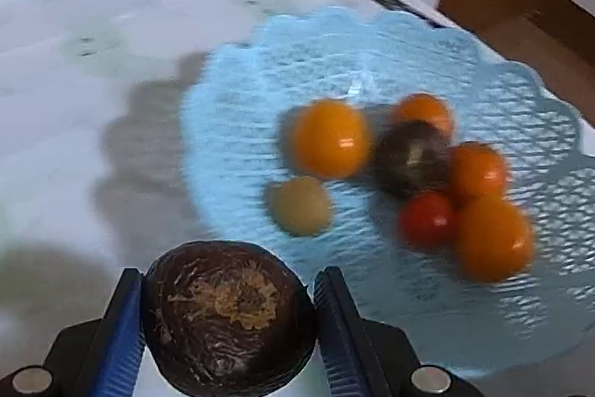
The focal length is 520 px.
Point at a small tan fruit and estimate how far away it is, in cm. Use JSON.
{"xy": [301, 206], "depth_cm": 22.7}
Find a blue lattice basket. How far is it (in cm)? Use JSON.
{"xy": [547, 293], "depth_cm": 19.6}
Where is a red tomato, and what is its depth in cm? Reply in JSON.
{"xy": [427, 219], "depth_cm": 22.4}
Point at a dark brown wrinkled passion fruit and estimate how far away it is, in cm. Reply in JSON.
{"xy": [229, 329], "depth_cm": 10.4}
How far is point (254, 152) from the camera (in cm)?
25.4
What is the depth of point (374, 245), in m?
0.237
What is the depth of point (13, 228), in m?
0.229
